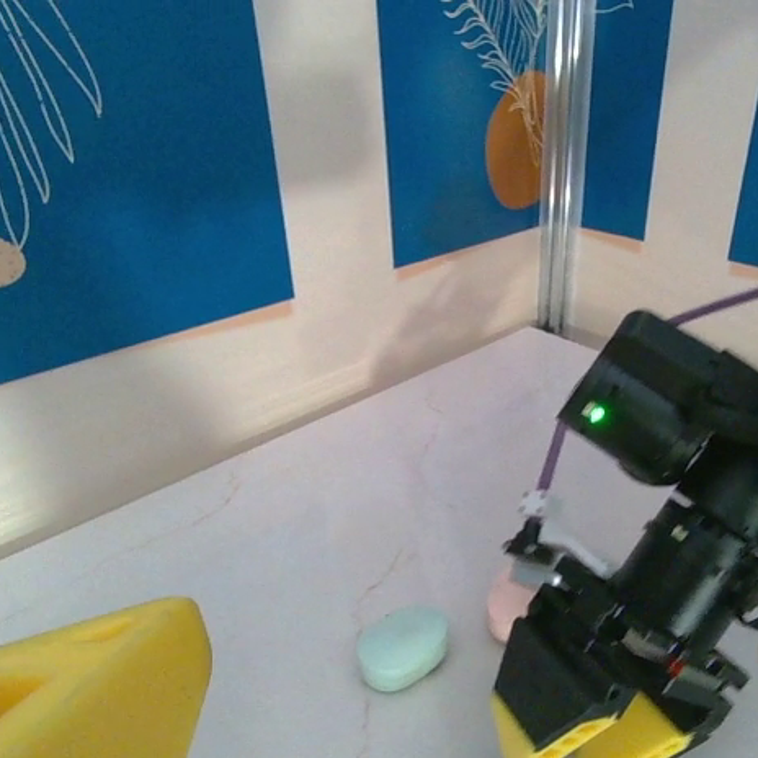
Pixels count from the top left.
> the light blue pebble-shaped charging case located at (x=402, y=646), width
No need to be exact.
approximately 58 millimeters
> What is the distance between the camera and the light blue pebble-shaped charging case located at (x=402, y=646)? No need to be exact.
approximately 390 millimeters
